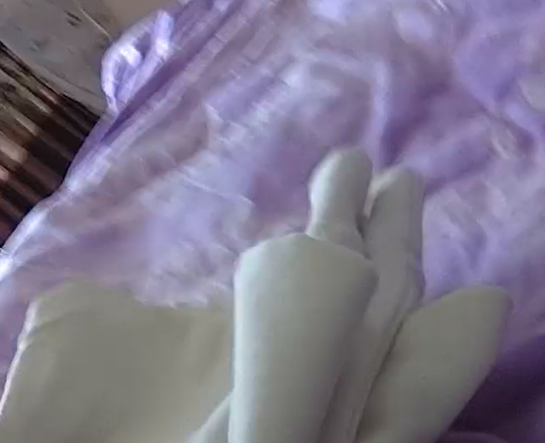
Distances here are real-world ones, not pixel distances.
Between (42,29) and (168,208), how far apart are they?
5.506 feet

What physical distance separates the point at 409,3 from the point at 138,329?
0.307 meters

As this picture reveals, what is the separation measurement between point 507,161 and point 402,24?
185 mm

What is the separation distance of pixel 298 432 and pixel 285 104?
35.9cm

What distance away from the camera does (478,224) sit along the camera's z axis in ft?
0.841

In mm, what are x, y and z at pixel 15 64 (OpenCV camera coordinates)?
(-832, -537, 1916)

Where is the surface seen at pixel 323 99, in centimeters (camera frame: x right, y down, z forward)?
(3.3, -8.2, 41.9)

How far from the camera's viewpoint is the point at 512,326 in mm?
199

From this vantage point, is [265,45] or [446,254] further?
[265,45]

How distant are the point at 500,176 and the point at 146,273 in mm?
272

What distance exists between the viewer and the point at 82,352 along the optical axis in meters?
0.248

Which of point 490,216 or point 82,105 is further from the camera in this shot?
point 82,105

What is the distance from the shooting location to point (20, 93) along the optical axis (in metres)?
1.880

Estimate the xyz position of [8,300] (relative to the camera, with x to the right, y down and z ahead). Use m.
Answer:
(-0.249, 0.068, 0.559)

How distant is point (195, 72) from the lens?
0.638m

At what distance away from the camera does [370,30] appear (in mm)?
439

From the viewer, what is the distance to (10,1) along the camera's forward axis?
1.843 metres

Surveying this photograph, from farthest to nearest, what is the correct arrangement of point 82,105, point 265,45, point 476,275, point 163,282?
point 82,105 → point 265,45 → point 163,282 → point 476,275

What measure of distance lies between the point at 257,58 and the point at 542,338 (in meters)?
0.434

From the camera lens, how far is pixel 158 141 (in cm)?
57.6

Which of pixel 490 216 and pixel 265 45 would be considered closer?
pixel 490 216

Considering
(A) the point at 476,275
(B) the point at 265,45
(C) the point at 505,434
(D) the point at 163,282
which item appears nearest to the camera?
(C) the point at 505,434

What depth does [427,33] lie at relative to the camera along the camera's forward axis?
38.8cm
